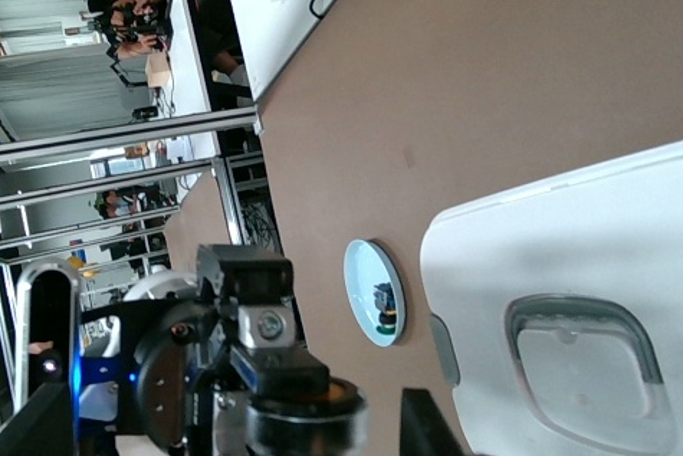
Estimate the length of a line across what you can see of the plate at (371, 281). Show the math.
Actual span ≈ 18.1 cm
Edges: (358, 240), (392, 343)
Span in pixels = √((392 - 358)² + (343 - 240)²) = 108 px
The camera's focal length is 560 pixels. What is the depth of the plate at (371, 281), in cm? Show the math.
Depth = focal length · actual span / span in pixels = 560 · 18.1 / 108 = 93.9 cm
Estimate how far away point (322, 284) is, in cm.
123.5
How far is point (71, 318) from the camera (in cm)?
26.9
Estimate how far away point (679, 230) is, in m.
0.27
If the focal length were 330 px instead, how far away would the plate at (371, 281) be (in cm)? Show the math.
Depth = focal length · actual span / span in pixels = 330 · 18.1 / 108 = 55.3 cm
